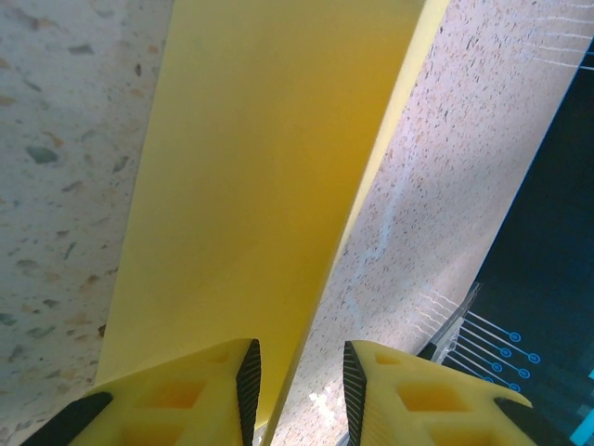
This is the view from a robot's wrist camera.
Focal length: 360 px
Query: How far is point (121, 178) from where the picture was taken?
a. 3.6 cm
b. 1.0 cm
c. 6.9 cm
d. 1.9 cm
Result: c
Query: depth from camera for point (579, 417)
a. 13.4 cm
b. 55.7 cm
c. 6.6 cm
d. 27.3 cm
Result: b
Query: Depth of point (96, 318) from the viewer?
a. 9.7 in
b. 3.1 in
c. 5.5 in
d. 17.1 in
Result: b
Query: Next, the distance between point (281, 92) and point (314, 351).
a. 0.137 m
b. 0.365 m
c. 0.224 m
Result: a
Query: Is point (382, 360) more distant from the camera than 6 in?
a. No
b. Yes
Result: a
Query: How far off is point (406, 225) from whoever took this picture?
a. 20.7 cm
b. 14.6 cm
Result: a
